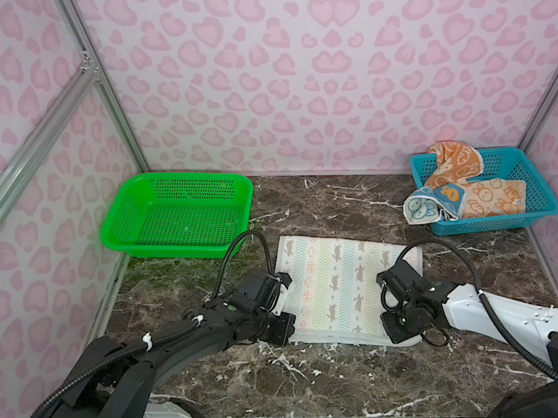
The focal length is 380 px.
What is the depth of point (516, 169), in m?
1.148
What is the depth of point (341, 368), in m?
0.847
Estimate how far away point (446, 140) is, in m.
1.143
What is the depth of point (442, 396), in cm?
80.9
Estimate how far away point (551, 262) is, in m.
1.067
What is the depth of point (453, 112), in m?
1.100
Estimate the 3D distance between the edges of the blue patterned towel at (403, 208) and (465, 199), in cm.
23.7
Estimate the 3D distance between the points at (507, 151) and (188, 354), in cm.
106.2
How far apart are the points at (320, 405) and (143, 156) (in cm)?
88.5
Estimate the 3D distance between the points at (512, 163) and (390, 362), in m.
0.720
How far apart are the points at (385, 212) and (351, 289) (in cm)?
28.4
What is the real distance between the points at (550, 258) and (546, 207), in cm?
15.3
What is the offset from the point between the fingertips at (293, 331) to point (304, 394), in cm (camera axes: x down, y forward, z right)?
11.7, -5.7, 2.8
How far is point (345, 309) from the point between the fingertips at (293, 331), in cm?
14.2
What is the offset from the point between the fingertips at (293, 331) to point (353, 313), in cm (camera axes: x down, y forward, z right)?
-2.6, 5.0, 14.5
